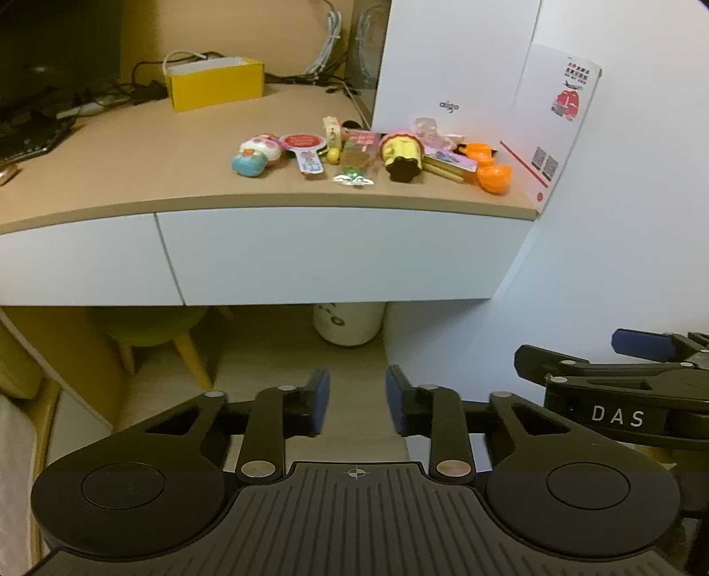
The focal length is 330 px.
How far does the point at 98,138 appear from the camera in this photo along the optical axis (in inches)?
16.40

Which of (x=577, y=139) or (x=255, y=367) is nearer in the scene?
(x=577, y=139)

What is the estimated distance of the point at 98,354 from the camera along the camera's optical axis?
73.7 centimetres

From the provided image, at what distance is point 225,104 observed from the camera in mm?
540

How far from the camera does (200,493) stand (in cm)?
4.7

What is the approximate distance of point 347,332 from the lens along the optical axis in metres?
1.073

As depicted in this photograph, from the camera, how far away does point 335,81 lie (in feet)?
2.359

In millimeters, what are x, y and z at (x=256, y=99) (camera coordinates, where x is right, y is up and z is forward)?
(-213, 367, 566)

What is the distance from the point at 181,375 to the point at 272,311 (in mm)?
418

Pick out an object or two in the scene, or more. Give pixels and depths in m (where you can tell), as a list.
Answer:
- yellow box [215,84]: 0.511 m
- white desk drawer [336,254]
- leaflet [558,124]
- yellow cupcake-like toy [401,155]

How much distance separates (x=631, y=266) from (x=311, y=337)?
1.023 meters

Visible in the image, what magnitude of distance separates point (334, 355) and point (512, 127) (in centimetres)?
90.0

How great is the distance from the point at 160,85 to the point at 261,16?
0.296 metres

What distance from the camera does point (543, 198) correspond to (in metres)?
0.399

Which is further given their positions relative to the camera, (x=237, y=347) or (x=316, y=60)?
(x=237, y=347)

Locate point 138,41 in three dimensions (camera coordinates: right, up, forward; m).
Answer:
(-0.566, 0.609, 0.513)

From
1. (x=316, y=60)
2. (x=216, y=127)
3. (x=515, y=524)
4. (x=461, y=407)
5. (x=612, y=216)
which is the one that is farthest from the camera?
(x=316, y=60)

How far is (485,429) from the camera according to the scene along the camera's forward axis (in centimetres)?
8.6
